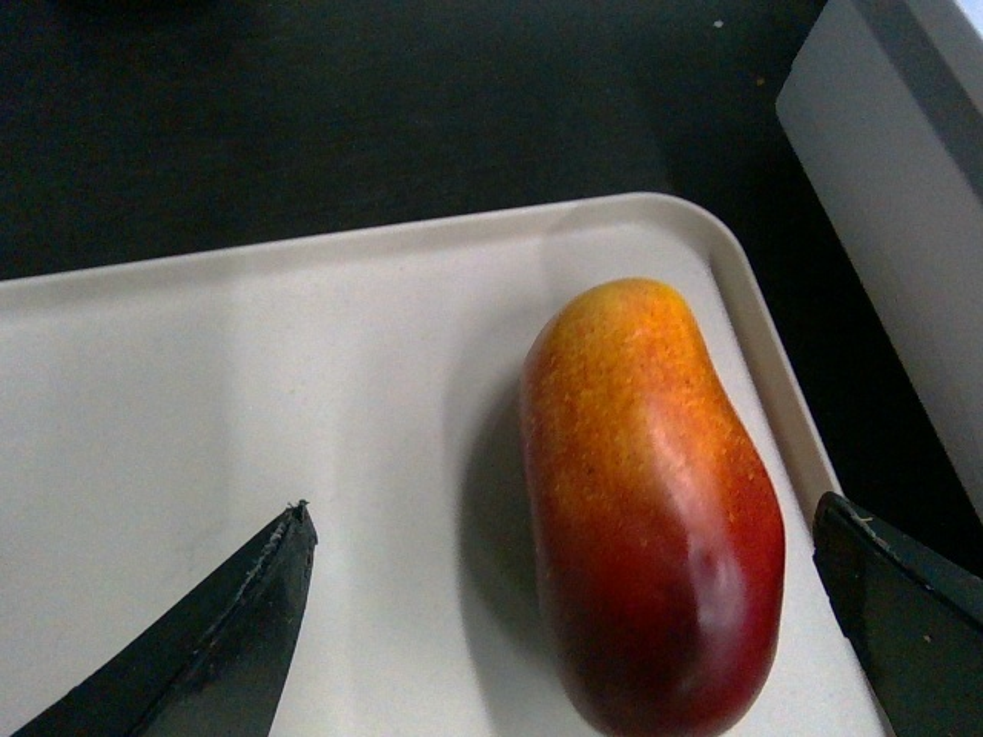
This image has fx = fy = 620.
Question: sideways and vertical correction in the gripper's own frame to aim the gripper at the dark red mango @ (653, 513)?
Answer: right 23 mm, then down 21 mm

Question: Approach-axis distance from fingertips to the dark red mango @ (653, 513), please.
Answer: 24 mm

